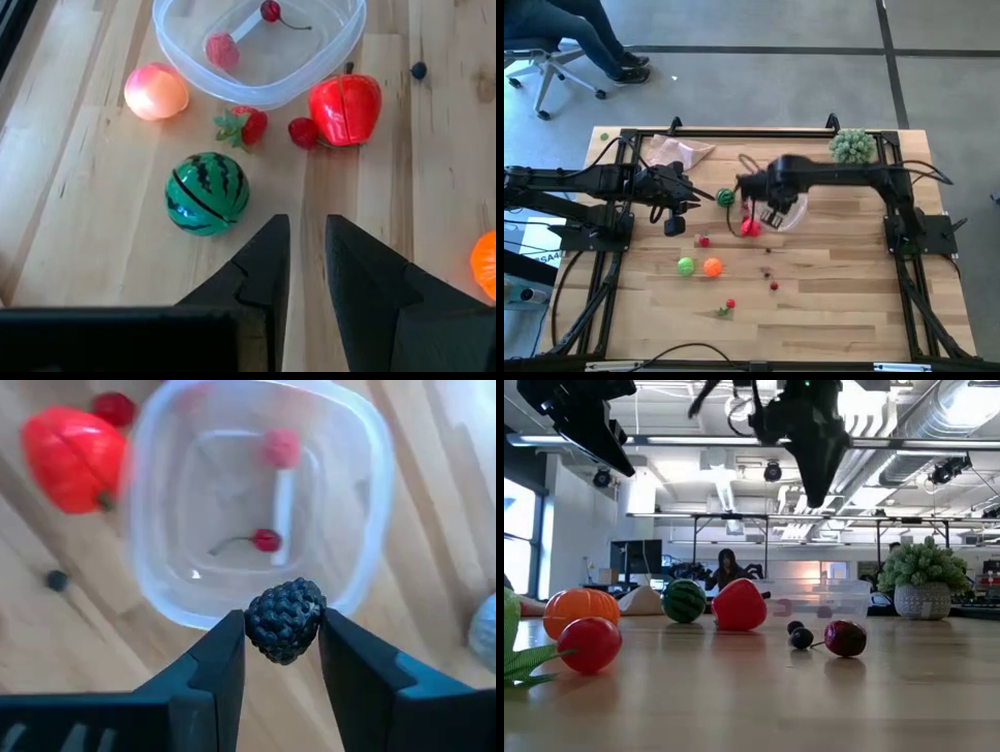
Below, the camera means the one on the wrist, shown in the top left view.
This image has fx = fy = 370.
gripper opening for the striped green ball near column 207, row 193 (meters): 0.06
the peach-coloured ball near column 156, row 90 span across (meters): 0.05
